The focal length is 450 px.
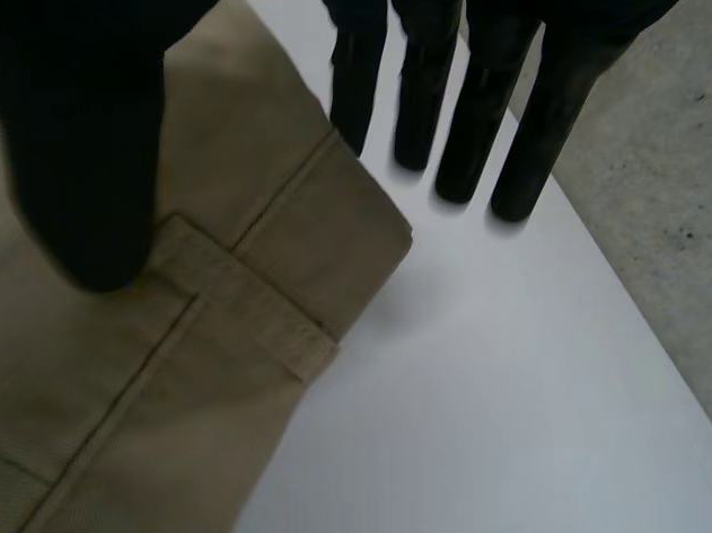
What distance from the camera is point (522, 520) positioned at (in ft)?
0.902

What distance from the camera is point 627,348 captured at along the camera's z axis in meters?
0.419

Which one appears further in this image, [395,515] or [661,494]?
[661,494]

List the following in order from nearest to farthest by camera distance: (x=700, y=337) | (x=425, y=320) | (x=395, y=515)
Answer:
(x=395, y=515) < (x=425, y=320) < (x=700, y=337)

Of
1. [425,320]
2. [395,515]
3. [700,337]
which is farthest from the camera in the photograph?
[700,337]

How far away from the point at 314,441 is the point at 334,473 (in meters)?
0.020

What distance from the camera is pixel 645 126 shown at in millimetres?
456

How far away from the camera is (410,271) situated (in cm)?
32.6

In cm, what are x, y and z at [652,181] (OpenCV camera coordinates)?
(30.5, -8.7, 45.6)

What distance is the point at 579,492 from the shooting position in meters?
0.308

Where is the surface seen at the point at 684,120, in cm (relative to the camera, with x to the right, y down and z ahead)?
(32.2, -14.4, 43.4)

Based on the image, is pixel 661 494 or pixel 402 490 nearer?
pixel 402 490

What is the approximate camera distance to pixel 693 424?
1.362 feet

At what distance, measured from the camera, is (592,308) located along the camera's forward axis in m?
0.422

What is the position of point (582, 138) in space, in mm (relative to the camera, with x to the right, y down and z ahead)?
(255, -145, 499)

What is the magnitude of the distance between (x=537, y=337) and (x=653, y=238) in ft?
0.677

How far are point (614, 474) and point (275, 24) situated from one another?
1.475ft

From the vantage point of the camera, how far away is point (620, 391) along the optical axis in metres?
0.384

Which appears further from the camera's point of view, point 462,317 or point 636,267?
point 636,267

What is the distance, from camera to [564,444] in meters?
0.323

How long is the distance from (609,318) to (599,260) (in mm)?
72

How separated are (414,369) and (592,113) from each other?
383 millimetres

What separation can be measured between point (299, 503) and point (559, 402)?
221mm
